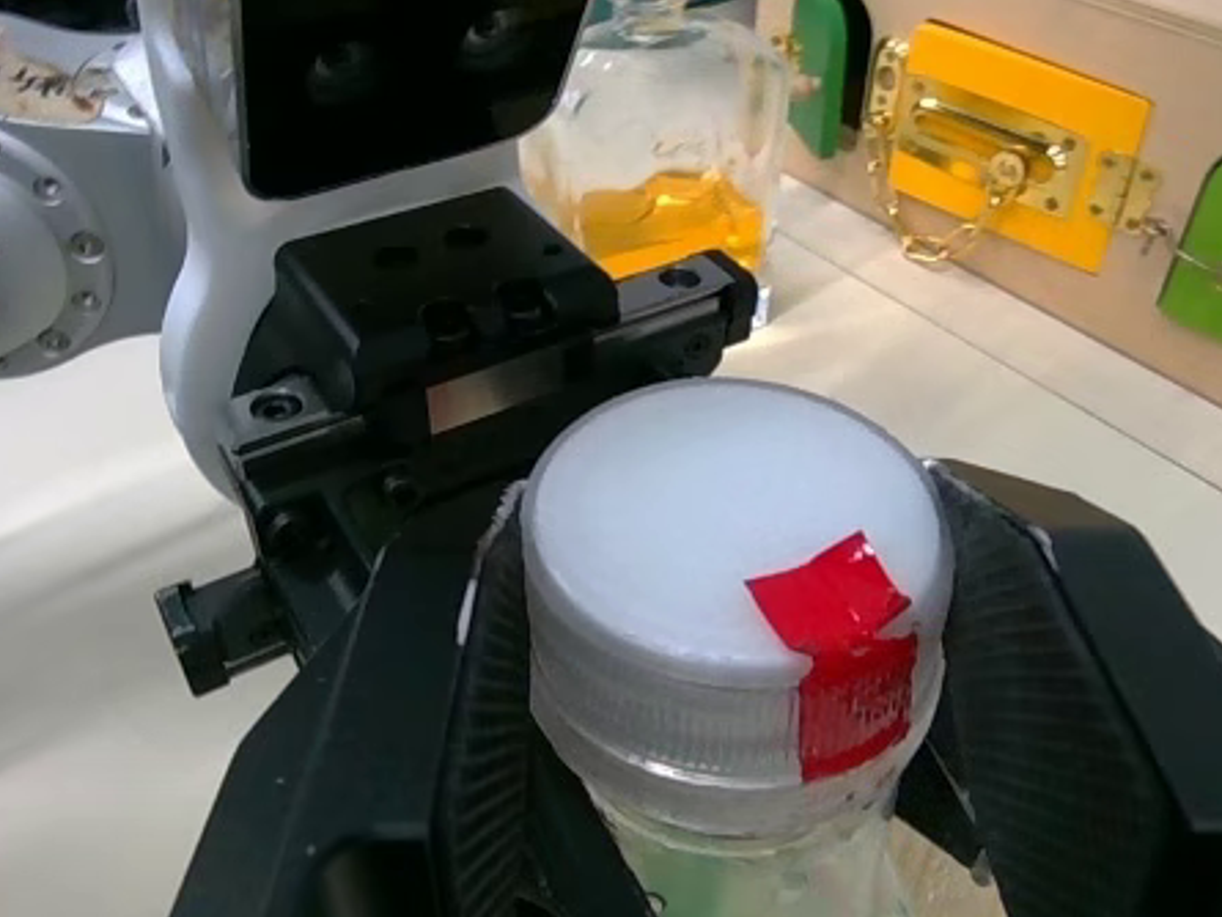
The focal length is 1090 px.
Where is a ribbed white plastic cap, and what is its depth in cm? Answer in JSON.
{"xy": [687, 490], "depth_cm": 9.4}
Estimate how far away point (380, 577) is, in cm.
7.6
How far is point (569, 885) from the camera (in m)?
0.099
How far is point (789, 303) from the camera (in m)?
0.463
